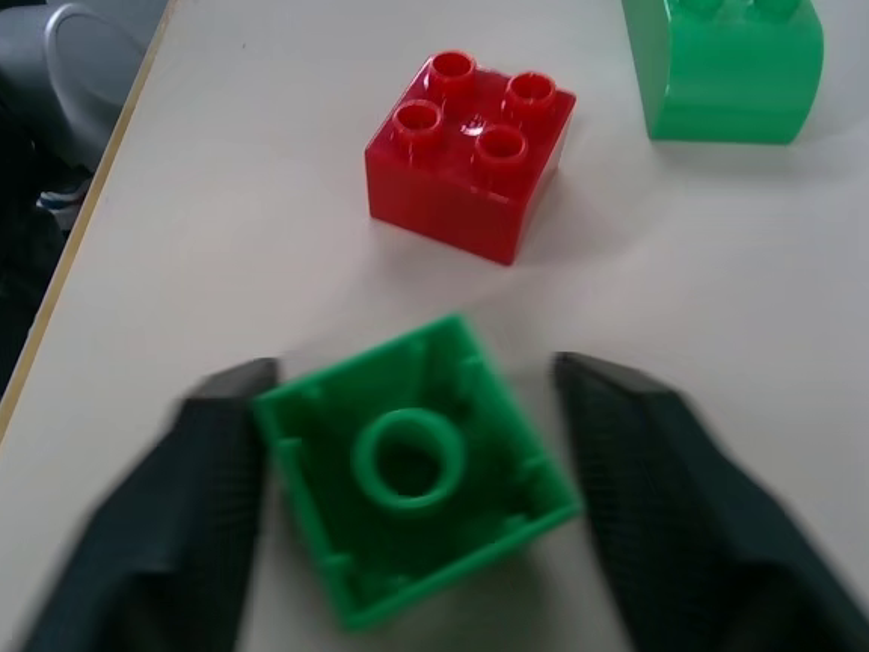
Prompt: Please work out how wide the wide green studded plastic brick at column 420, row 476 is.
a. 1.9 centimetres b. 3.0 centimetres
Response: b

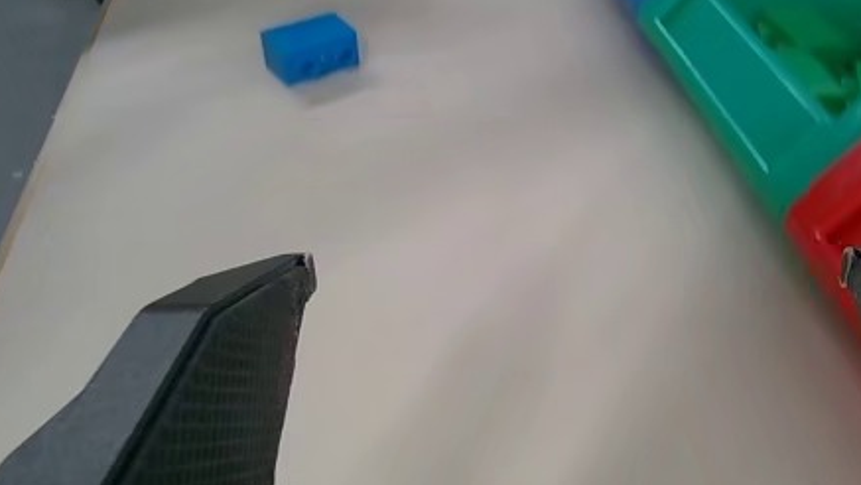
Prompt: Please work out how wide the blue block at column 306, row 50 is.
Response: 2.3 centimetres.

